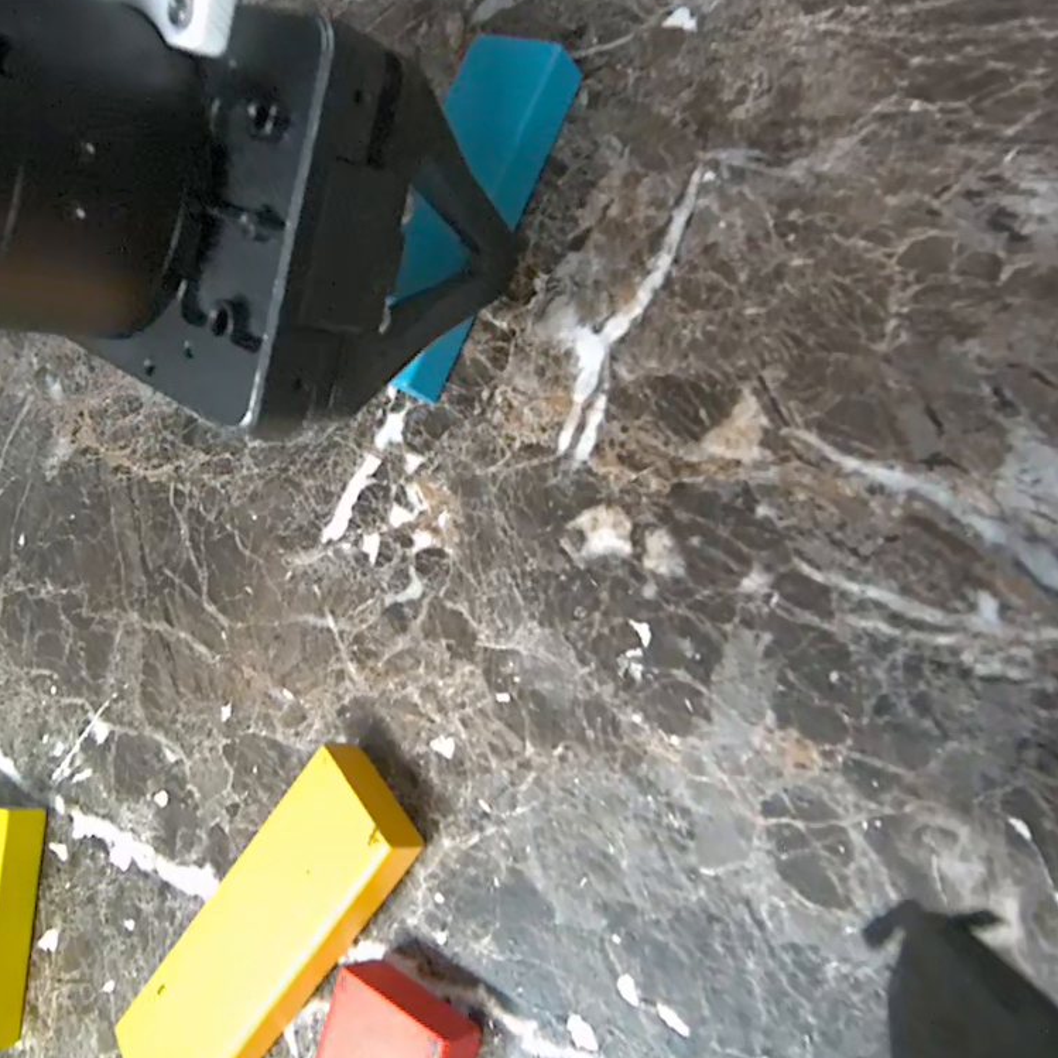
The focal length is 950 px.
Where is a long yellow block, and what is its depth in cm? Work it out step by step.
Position in the image: (295, 900)
Opposite edges: (205, 906), (315, 988)
Apparent size = √((315 - 205)² + (988 - 906)²) = 137 px
Physical size ≈ 3.3 cm
Depth = focal length · physical size / apparent size = 950 · 3.3 / 137 = 22.9 cm
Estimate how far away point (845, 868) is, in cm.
17.0
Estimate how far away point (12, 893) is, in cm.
28.1
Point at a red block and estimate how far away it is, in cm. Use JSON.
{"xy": [399, 1047], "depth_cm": 19.3}
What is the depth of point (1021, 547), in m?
0.17
